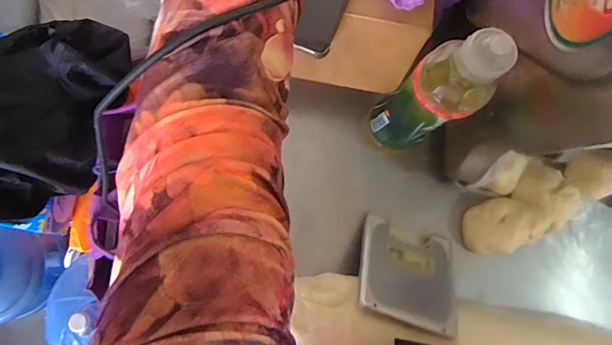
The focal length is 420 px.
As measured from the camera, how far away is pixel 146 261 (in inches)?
7.01

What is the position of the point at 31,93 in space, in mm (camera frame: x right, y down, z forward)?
(-458, -132, 641)

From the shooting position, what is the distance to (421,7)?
51.2 centimetres

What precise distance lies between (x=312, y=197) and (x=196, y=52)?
1.160ft

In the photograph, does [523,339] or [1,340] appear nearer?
[523,339]

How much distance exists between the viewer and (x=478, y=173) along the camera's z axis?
0.501m

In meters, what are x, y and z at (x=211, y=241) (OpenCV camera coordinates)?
(-0.042, 0.030, 0.179)

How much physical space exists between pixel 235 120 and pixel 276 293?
92mm

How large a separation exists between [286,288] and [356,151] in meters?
0.390

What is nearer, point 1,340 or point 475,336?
point 475,336

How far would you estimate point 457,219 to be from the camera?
56.8 centimetres

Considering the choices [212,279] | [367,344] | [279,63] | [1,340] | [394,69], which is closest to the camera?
[212,279]

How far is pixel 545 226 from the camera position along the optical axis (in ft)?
1.790

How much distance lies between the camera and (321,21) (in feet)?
2.025

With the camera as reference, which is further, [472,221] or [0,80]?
[0,80]

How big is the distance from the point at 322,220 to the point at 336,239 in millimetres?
28

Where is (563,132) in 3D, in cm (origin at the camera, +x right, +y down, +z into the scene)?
(23.8, -3.8, 43.7)

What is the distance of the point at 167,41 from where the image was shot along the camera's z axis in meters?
0.233

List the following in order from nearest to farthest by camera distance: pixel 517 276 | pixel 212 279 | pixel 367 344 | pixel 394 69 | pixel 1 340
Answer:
pixel 212 279 < pixel 367 344 < pixel 394 69 < pixel 517 276 < pixel 1 340

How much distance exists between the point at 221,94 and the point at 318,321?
303 mm

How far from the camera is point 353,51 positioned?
1.622 ft

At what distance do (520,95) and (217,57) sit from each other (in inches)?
13.74

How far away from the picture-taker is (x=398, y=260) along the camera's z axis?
494 millimetres
